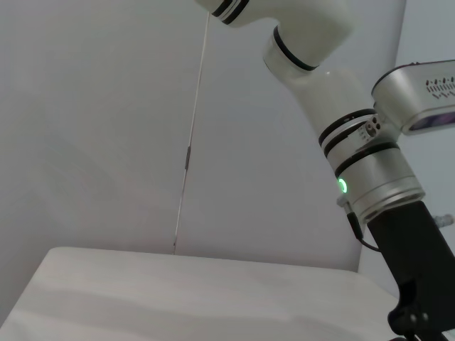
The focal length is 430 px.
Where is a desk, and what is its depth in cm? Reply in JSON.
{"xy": [178, 298], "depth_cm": 60.0}
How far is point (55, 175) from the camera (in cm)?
68.6
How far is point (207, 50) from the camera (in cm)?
70.9
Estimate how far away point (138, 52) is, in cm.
68.1
